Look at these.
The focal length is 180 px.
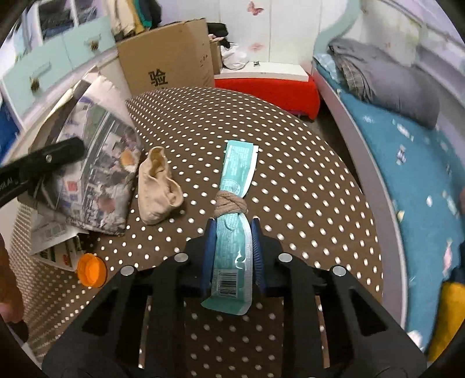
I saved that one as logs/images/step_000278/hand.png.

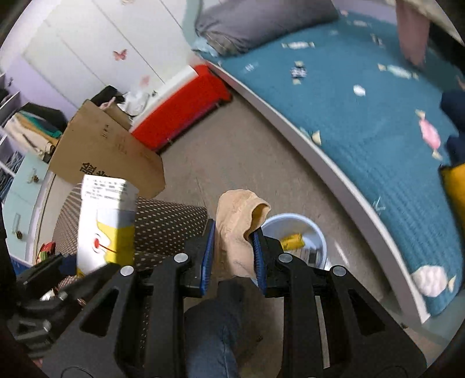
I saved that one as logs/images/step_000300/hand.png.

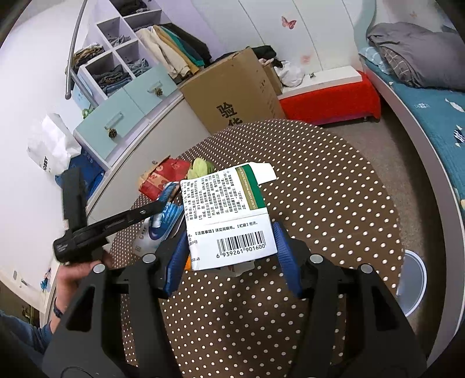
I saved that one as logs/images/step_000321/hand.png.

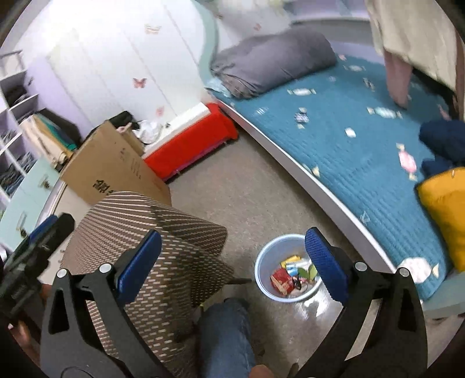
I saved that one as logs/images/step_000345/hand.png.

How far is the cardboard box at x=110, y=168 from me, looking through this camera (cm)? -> 94.5 cm
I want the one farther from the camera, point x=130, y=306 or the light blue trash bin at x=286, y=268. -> the light blue trash bin at x=286, y=268
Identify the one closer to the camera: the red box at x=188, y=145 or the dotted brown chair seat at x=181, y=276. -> the dotted brown chair seat
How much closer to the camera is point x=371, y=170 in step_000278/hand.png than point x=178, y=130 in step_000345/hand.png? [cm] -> 81.4 cm
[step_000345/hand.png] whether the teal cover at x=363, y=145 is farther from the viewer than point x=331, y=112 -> no
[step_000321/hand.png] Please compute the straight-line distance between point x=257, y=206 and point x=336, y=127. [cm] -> 146.7 cm
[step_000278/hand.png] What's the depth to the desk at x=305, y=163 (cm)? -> 16.5 cm
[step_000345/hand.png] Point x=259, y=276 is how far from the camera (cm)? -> 56.4 cm
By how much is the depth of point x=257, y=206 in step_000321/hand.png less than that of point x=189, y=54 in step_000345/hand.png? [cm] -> 116.7 cm
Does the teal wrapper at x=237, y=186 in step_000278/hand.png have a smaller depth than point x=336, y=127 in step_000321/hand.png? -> yes
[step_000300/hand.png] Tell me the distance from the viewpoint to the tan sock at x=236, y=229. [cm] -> 9.7 cm
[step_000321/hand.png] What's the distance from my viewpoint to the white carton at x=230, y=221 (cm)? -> 10.7 cm
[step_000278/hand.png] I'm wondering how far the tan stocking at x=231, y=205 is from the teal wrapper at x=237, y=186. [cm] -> 2.1 cm
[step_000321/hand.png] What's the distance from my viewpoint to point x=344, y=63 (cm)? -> 105.6 cm
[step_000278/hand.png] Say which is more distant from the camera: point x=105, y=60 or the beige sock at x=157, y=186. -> point x=105, y=60
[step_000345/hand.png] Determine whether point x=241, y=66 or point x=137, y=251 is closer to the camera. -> point x=137, y=251
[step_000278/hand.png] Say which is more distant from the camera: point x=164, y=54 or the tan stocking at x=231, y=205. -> point x=164, y=54
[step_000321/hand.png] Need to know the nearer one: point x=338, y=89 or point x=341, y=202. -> point x=341, y=202
